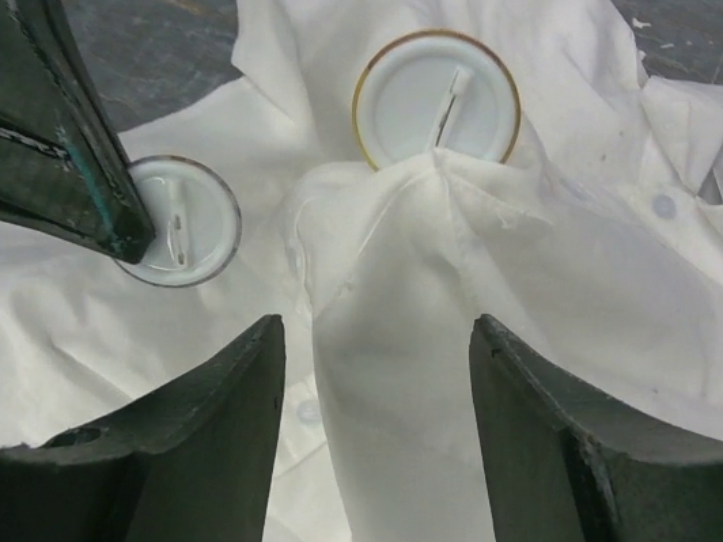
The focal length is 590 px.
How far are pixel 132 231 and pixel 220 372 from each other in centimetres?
9.2

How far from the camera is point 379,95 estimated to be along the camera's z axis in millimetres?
150

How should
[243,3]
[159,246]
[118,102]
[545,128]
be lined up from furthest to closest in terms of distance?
[118,102], [243,3], [545,128], [159,246]

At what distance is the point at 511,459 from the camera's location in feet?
0.328

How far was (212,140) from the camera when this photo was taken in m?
0.329

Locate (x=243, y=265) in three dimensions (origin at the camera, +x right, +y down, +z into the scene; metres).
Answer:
(-0.058, -0.003, 0.296)

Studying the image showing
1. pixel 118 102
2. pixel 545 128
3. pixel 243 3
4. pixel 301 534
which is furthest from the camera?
pixel 118 102

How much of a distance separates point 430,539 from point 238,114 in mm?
250

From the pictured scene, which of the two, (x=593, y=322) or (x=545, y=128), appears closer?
(x=593, y=322)

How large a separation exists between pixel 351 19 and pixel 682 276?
179mm

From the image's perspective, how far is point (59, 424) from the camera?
0.831 ft

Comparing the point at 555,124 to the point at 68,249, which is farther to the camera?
the point at 68,249

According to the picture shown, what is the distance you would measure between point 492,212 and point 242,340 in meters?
0.071

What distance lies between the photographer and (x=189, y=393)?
0.309 feet

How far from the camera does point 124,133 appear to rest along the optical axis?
0.337m

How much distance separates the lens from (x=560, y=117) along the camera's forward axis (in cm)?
26.8

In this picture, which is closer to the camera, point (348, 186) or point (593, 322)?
point (348, 186)

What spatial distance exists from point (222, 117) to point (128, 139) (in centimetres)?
5.3

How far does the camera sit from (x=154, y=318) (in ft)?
0.900

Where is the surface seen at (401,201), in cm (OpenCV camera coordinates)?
(1.0, -1.8, 15.0)

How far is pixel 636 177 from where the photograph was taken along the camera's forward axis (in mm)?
270

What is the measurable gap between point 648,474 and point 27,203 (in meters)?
0.172

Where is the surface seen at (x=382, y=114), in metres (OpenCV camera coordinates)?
(0.006, -0.041, 0.152)
